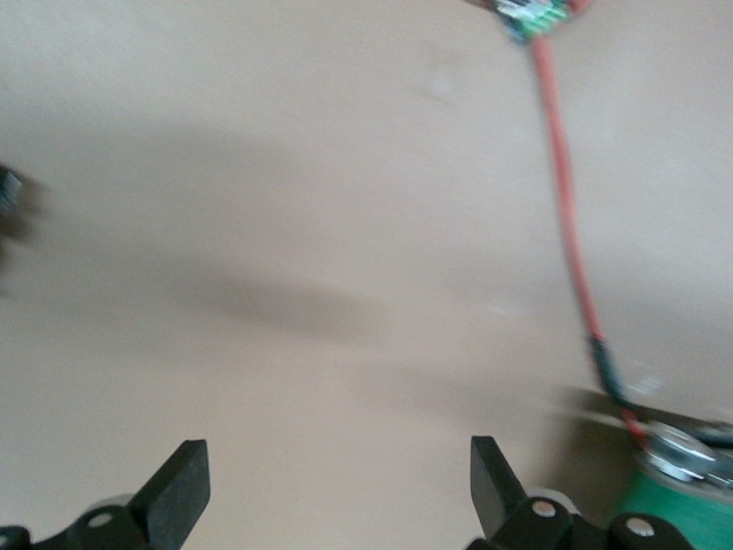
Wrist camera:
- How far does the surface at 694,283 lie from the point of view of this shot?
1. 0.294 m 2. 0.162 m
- 1.
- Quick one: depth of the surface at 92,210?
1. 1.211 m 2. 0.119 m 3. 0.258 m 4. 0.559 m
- 3.
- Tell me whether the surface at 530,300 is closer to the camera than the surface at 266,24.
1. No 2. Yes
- 1.
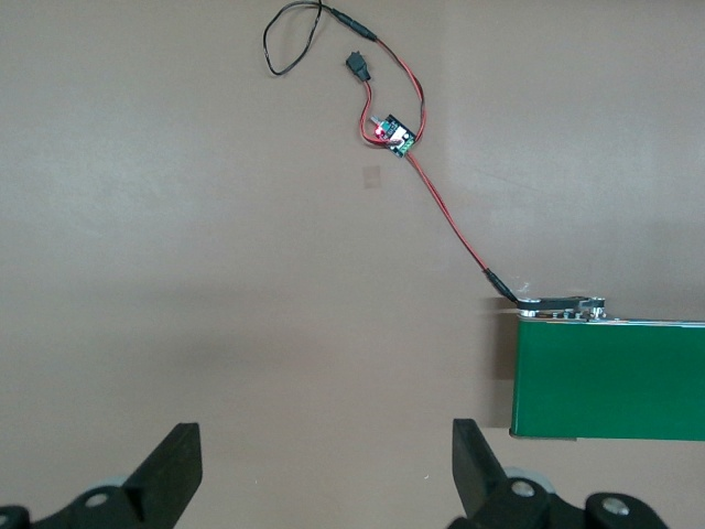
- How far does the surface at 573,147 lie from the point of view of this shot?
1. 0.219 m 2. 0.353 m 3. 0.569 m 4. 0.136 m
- 3.
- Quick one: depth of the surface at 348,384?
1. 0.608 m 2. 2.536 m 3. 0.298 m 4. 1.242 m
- 1.
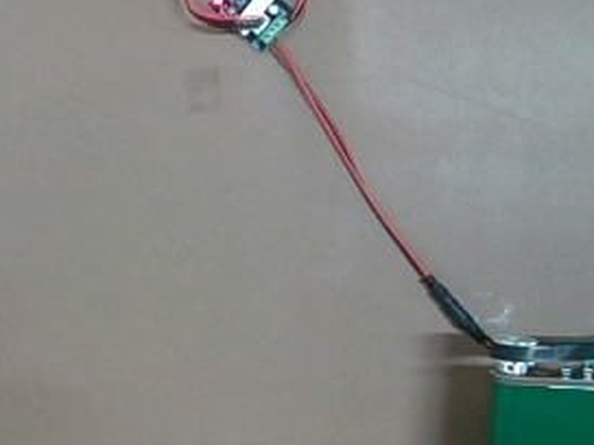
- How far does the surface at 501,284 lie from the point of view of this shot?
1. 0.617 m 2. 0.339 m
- 1.
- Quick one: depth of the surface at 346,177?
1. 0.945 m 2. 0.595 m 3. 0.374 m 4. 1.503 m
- 2.
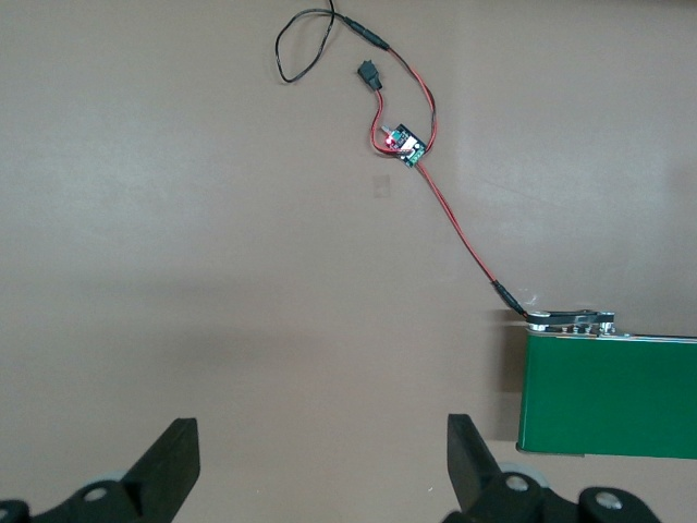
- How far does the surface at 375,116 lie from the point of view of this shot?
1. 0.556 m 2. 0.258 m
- 1.
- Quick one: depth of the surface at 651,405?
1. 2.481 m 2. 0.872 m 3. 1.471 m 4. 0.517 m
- 4.
